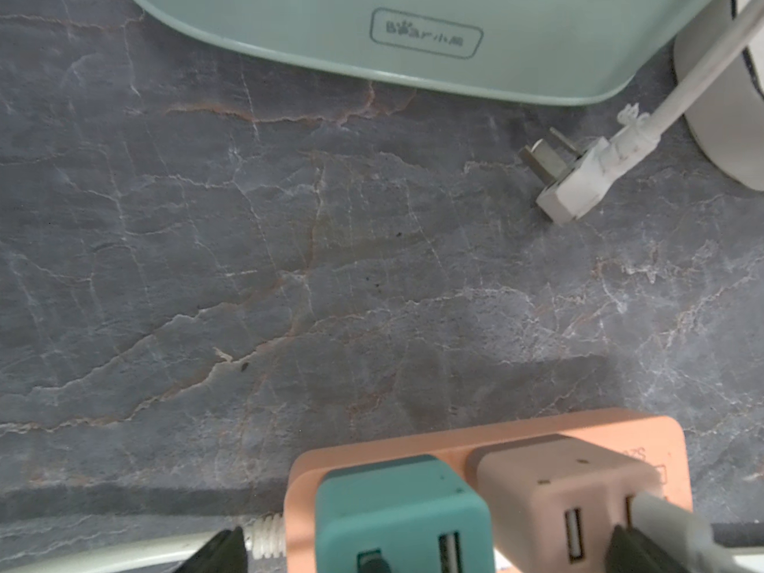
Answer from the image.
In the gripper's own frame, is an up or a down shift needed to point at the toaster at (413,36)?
up
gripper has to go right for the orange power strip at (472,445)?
yes
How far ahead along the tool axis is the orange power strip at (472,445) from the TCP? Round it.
about 0.04m
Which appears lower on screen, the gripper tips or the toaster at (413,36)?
the gripper tips
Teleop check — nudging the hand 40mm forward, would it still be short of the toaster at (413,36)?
yes
